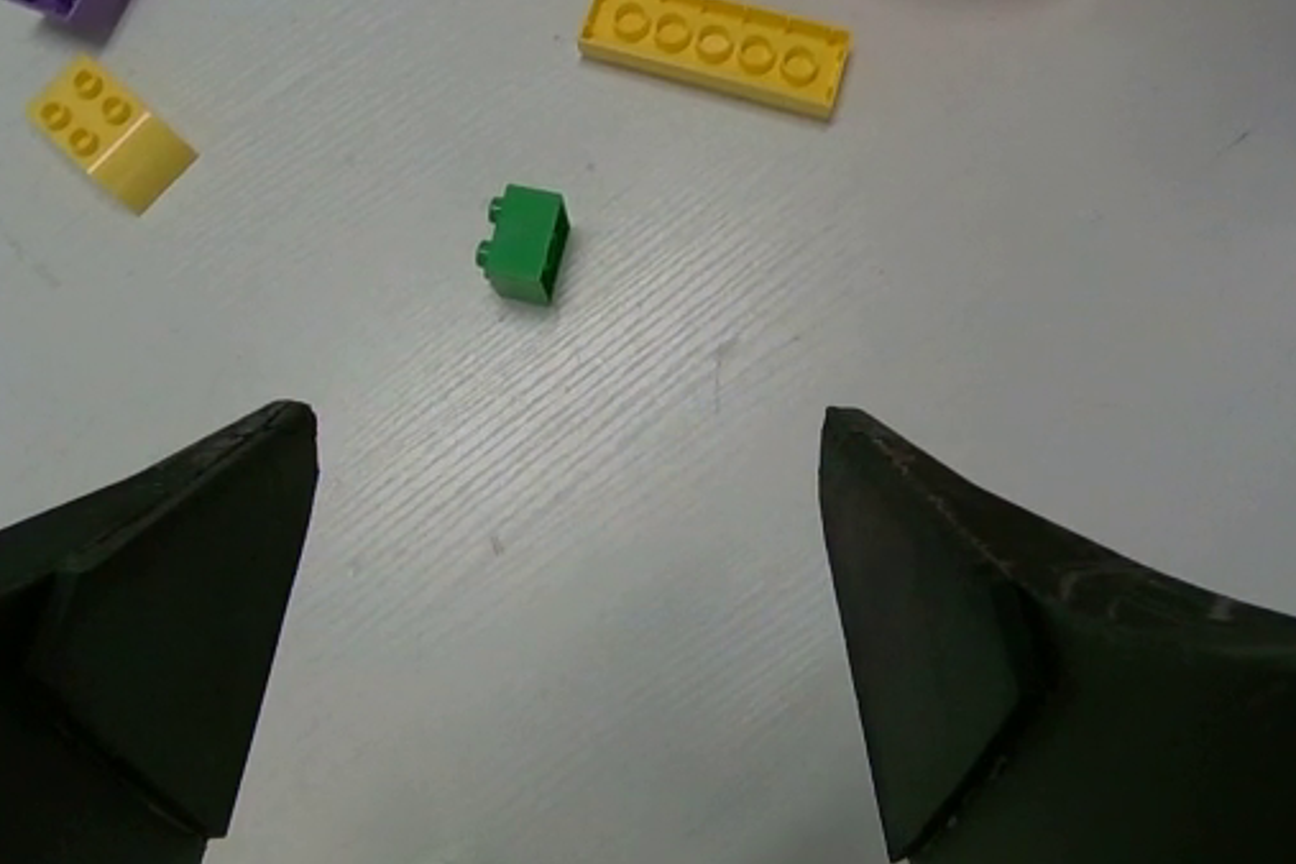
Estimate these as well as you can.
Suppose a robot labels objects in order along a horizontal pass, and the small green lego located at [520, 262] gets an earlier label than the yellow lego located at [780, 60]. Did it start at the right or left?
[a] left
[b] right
a
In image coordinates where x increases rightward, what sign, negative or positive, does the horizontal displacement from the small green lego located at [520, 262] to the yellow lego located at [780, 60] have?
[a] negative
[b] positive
b
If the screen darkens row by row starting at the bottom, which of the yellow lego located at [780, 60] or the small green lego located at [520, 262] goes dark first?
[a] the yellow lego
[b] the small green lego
b
